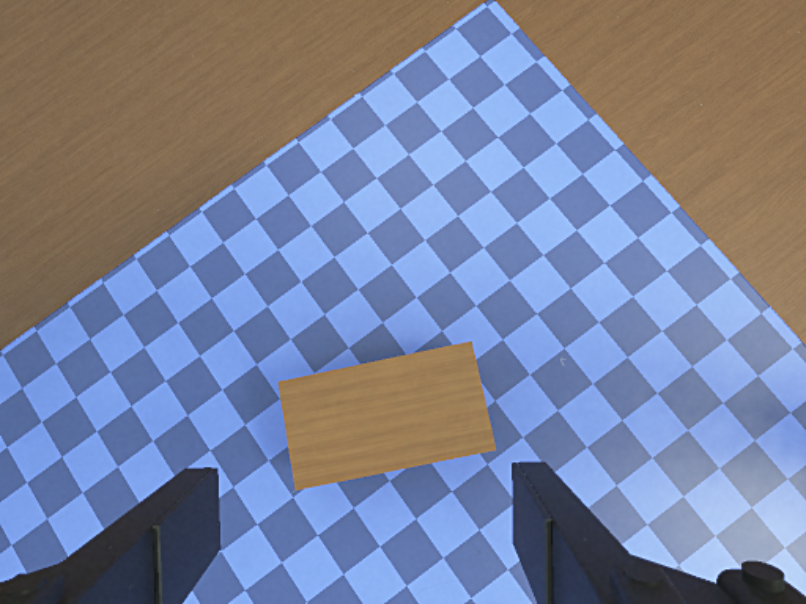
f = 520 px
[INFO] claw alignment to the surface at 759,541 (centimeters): right: 22.4; down: 10.8
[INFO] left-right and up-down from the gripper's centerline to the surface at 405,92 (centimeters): right: 0.8; up: 18.9
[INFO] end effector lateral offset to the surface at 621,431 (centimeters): right: 14.6
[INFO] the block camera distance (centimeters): 28.8
